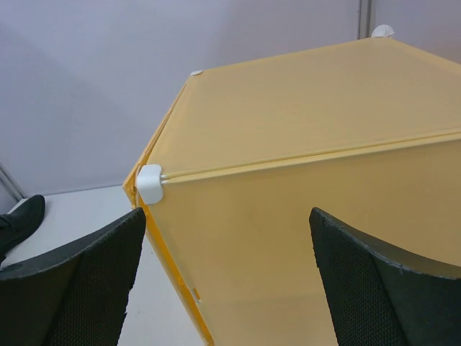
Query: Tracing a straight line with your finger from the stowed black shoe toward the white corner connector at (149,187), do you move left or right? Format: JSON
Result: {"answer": "right"}
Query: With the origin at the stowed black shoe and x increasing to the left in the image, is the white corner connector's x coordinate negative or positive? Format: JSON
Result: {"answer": "negative"}
